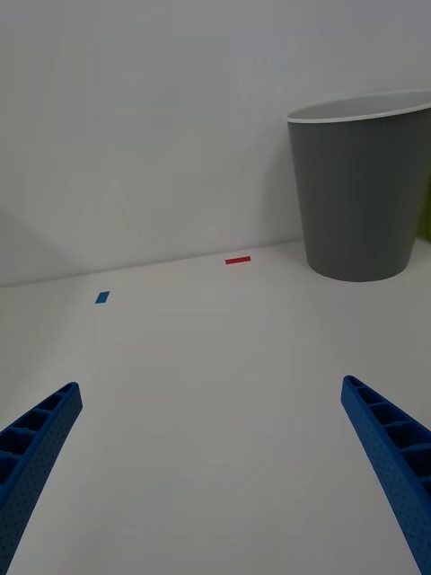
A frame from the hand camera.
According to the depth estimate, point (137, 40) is 498 mm from the camera.
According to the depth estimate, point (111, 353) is 467 mm from the camera.
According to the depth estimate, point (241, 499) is 270 mm from the camera.
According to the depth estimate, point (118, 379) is 420 mm from the camera.
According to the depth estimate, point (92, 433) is 352 mm from the camera.
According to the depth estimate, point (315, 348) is 413 mm from the camera.
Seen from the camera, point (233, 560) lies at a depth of 235 mm.
